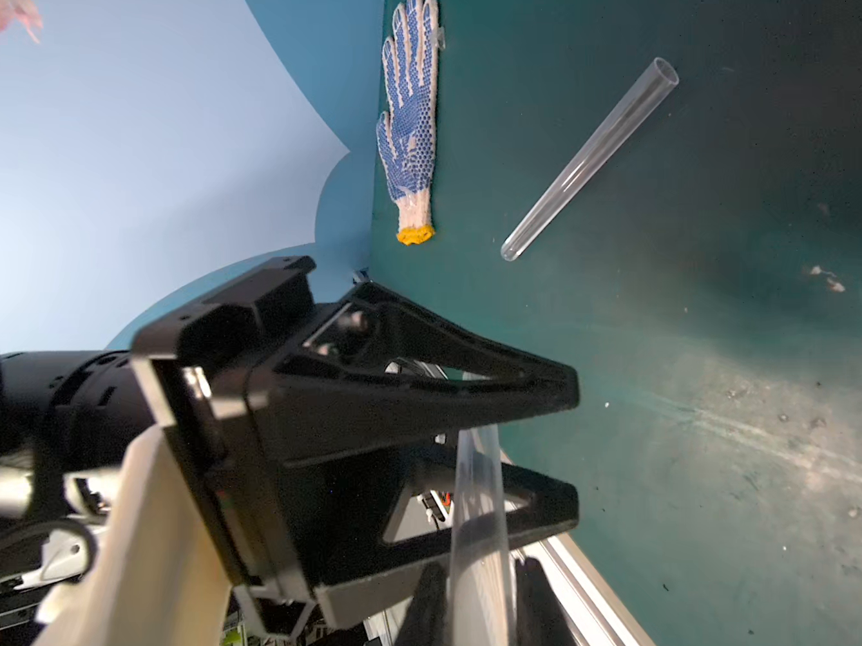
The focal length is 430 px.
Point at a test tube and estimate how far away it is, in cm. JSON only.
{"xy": [658, 81], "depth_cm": 20.8}
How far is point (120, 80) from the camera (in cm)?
45.4
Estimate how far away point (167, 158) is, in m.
0.502
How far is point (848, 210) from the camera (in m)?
0.152
